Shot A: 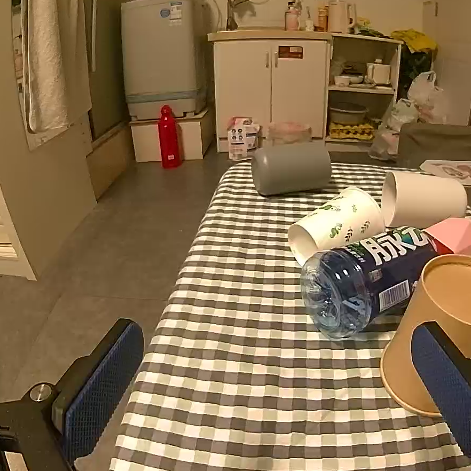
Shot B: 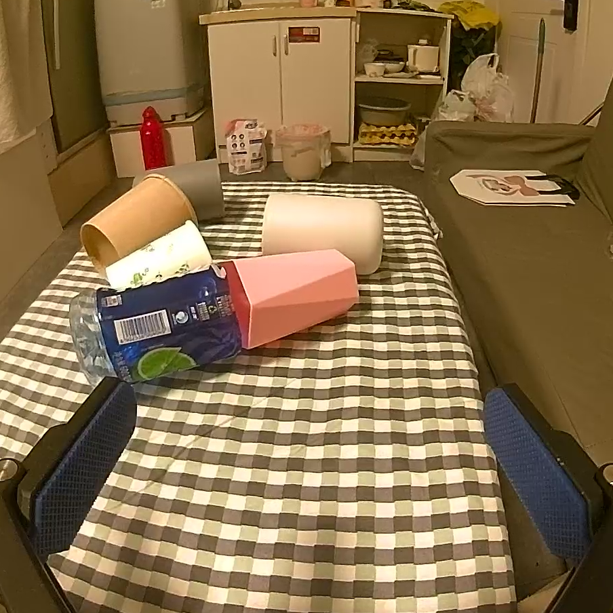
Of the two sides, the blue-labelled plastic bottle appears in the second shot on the left.
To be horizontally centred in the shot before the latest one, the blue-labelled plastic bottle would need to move left.
